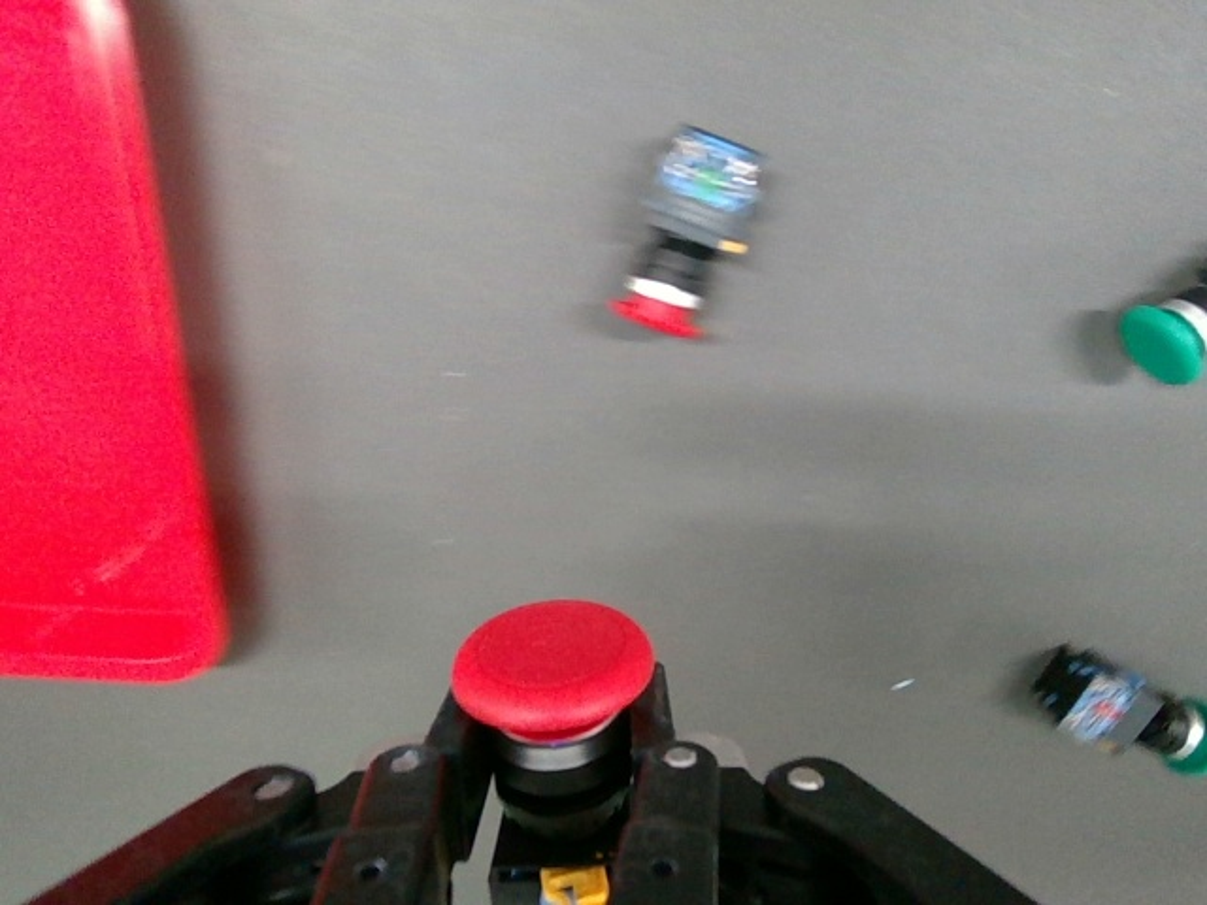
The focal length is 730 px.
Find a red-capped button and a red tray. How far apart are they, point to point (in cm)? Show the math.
Red-capped button: at (547, 670), depth ~ 13.0 cm
Red tray: at (110, 594), depth ~ 38.2 cm
Difference in the image plane ~ 25.5 cm
Depth difference = 38.2 - 13.0 = 25.2 cm
Straight-line distance = sqrt(difference in the image plane**2 + depth difference**2) = sqrt(25.5**2 + 25.2**2) = 35.9 cm
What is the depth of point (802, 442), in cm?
34.3
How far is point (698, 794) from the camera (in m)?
0.107
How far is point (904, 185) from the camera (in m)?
0.304
